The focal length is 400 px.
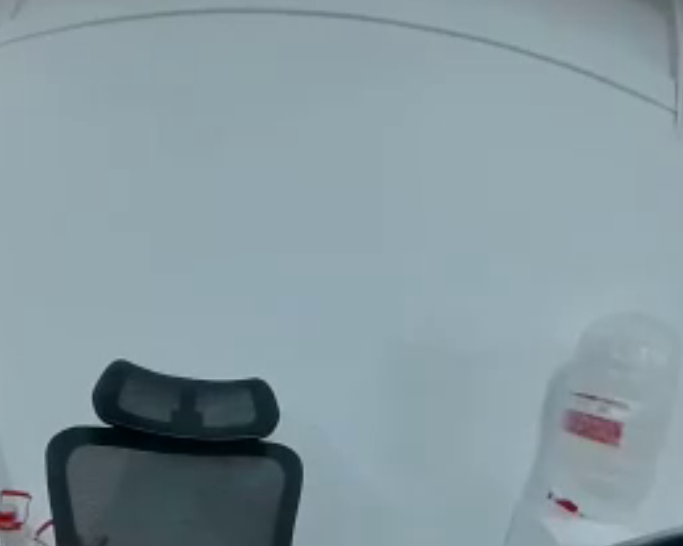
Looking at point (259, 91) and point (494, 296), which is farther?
point (259, 91)

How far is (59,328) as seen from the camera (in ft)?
3.57

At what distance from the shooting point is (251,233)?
1103 mm

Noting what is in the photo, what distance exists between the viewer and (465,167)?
1.10 m

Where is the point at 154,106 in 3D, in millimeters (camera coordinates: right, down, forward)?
(-566, -538, 1229)

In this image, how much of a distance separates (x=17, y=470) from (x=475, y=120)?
1756 mm

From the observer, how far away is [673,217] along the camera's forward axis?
3.401 ft

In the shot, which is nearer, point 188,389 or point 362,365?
point 188,389

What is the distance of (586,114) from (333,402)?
1.13m

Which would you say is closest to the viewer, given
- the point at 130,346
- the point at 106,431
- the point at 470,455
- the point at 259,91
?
the point at 106,431

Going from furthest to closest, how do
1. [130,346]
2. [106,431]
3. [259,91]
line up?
[259,91] > [130,346] > [106,431]

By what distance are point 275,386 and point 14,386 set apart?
880mm

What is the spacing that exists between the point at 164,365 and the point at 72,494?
1.550 ft

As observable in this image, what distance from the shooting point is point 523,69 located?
1.17 m

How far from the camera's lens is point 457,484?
3.007ft

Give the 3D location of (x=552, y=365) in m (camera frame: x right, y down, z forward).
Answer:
(0.566, 0.219, 0.968)

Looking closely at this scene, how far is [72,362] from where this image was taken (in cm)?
105.9

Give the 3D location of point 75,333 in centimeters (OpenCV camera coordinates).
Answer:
(-79.2, 13.2, 108.0)

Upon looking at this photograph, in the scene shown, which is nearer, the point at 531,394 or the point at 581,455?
the point at 581,455

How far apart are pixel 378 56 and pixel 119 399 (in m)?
1.14

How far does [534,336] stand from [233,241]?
0.84m

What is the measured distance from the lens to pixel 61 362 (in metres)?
1.06

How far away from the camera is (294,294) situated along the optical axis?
105.7cm
